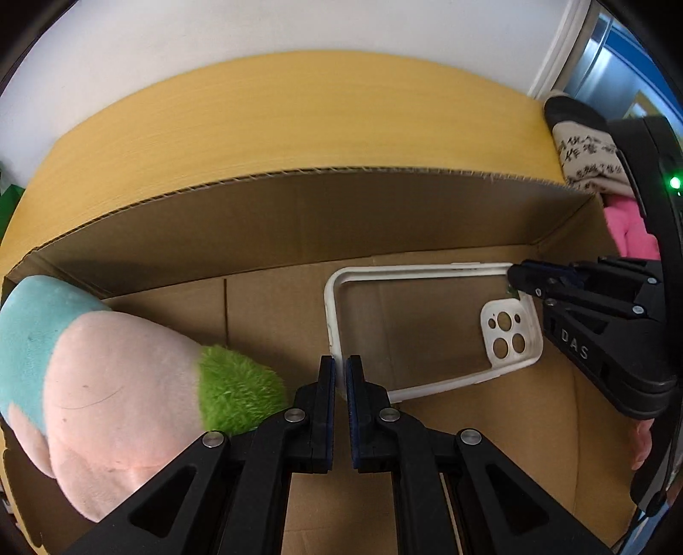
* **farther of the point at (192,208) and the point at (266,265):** The point at (266,265)
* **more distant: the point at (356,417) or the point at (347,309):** The point at (347,309)
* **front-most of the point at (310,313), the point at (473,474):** The point at (473,474)
